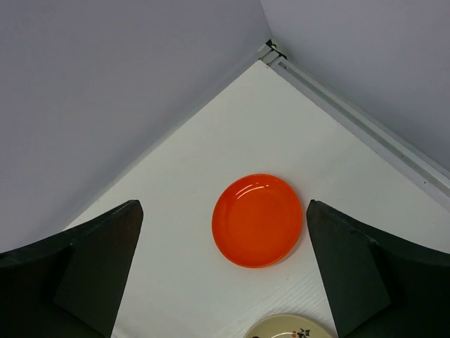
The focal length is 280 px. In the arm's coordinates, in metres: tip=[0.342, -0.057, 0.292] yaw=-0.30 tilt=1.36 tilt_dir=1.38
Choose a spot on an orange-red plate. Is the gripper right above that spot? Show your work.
Orange-red plate: at (258, 220)
Where the gripper would land: (318, 269)
Offset right in the image ≈ -0.081 m
Offset up in the image ≈ 0.079 m
Image right, in the arm's axes = (cos(yaw), sin(yaw)) = (cos(-0.30), sin(-0.30)) = (0.955, -0.296)
Image up, in the arm's axes = (-sin(yaw), cos(yaw)) = (0.296, 0.955)
Move = offset right × image right + offset up × image up = -0.081 × (0.955, -0.296) + 0.079 × (0.296, 0.955) = (-0.054, 0.099) m
Goal = tip + move = (0.342, -0.057) + (-0.054, 0.099) = (0.288, 0.042) m
Length of the move = √((-0.054)² + 0.099²) = 0.113 m
Lined up (within 0.02 m)? 0.113 ≥ 0.02, so no
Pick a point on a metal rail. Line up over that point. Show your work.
Metal rail: at (358, 120)
Where the gripper would land: (318, 269)
Offset right in the image ≈ 0.098 m
Offset up in the image ≈ 0.229 m
Image right, in the arm's axes = (cos(yaw), sin(yaw)) = (cos(-0.30), sin(-0.30)) = (0.955, -0.296)
Image up, in the arm's axes = (-sin(yaw), cos(yaw)) = (0.296, 0.955)
Move = offset right × image right + offset up × image up = 0.098 × (0.955, -0.296) + 0.229 × (0.296, 0.955) = (0.161, 0.190) m
Goal = tip + move = (0.342, -0.057) + (0.161, 0.190) = (0.503, 0.133) m
Length of the move = √(0.161² + 0.190²) = 0.249 m
Lined up before the move (within 0.02 m)? 0.249 ≥ 0.02, so no
